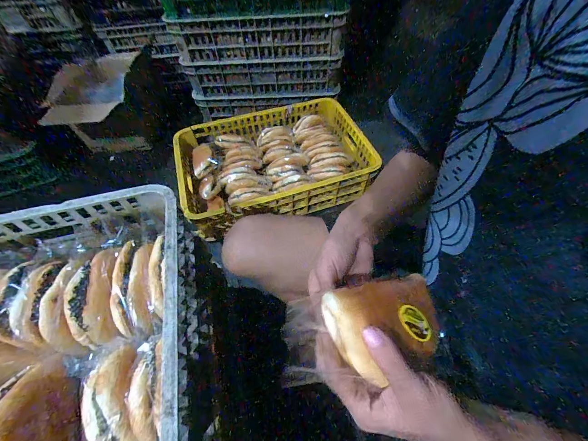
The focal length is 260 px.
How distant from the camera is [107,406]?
0.942 ft

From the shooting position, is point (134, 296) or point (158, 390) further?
point (134, 296)

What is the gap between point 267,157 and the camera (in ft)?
3.119

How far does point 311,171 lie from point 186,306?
648 millimetres

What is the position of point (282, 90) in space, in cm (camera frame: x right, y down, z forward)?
(-4.7, -55.0, 108.6)

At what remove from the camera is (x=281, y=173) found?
0.891 m

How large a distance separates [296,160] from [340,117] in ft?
0.901

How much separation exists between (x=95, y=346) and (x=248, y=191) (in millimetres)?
557

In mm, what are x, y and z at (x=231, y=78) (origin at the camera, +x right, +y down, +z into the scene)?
(-257, -584, 1058)

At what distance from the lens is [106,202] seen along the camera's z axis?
40.0 cm

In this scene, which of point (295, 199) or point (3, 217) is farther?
point (295, 199)

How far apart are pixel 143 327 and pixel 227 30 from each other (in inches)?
39.09

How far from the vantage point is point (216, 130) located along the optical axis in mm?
1000

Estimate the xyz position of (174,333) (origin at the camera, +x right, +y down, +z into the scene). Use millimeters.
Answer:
(-132, 124, 282)

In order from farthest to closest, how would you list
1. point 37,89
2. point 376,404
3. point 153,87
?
point 153,87 → point 37,89 → point 376,404

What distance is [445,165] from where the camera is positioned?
281 millimetres

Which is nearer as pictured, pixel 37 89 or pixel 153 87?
pixel 37 89

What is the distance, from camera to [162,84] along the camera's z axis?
3.262 ft

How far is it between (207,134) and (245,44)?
0.361m

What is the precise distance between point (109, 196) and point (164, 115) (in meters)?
0.878

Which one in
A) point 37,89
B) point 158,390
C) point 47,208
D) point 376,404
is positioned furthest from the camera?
point 37,89

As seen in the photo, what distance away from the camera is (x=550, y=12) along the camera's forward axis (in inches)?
6.80

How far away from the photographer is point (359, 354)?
189mm
